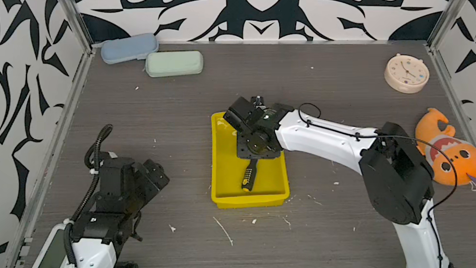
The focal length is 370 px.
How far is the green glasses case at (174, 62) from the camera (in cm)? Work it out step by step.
Edges: (143, 65), (204, 60)
True size ≈ 19.1 cm
Size in the image = √((204 - 143)² + (65 - 60)²) = 61 px
Distance from the camera = focal length × true size / size in the image = 370 × 19.1 / 61 = 115.9 cm
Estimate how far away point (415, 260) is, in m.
0.623
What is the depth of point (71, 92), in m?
1.178
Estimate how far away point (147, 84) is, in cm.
113.2
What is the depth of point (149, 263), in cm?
81.3
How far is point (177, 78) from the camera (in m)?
1.138
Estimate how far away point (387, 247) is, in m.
0.827
